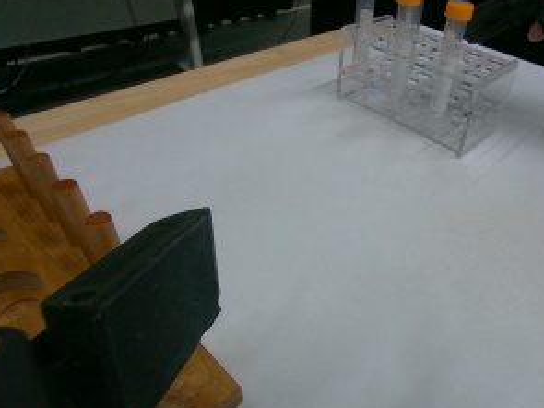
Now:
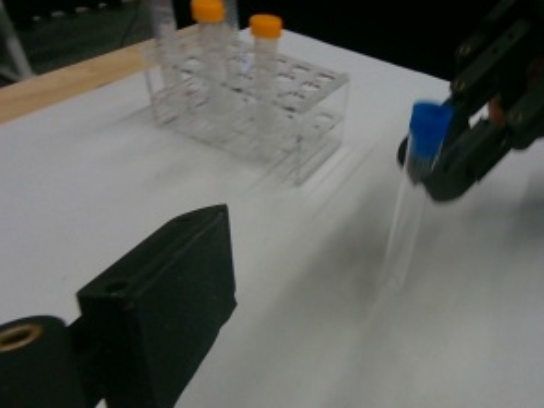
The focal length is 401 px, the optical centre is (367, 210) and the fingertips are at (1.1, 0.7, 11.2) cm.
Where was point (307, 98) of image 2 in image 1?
[482, 77]
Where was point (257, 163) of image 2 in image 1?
[424, 133]
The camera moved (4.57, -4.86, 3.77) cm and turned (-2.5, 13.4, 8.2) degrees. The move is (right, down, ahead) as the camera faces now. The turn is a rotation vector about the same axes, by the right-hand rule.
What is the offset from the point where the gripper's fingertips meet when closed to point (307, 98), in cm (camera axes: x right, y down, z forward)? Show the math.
Same point in image 1: (482, 77)
Lens distortion: small
With the camera's turn undone = (482, 77) rotated by (2.5, -13.4, -8.2) degrees = (366, 54)
Disparity in x = 366 - 307 = 59 px
Pixels from centre = 366 - 367 = -1 px
Depth = (focal length × move right - pixels from centre × move ahead) / disparity = (401 × 4.57 - (-1) × 3.77) / 59 = (1832.57 - (-3.77)) / 59 = 1836.34 / 59 = 31.1 cm
Right of the camera = (x - centre x) × depth / focal length = (307 - 367) × 31.1 / 401 = -4.7 cm
Down from the camera = (y - centre y) × depth / focal length = (98 - 210) × 31.1 / 401 = -8.7 cm
From the fingertips = (right, down, depth) - fingertips = (-4.7, -8.7, 31.1) - (1.1, 0.7, 11.2) = (-5.8, -9.4, 19.9) cm
Between the fingers? no
